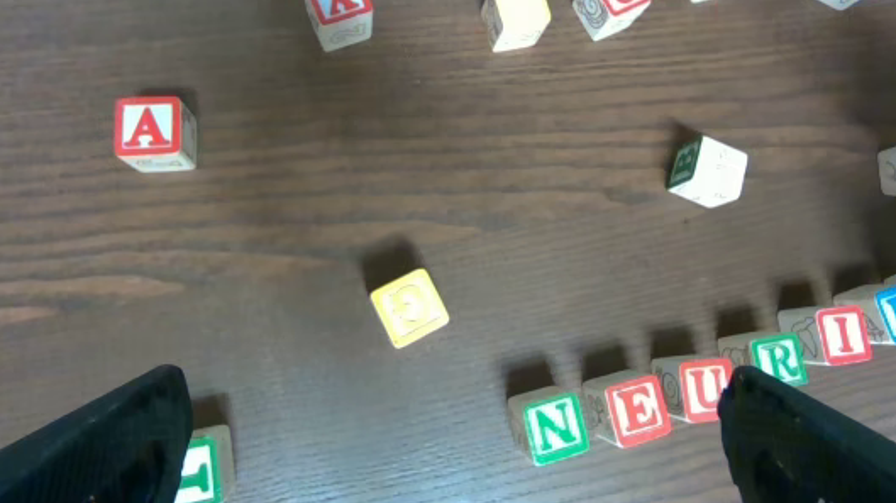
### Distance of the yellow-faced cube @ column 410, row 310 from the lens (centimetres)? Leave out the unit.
27.1

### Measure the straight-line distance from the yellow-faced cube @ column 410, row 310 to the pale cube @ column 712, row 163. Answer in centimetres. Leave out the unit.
19.1

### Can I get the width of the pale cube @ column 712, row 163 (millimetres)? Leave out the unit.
38

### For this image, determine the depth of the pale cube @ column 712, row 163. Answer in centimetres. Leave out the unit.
31.5

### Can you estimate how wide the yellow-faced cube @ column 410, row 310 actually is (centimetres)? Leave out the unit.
3.1

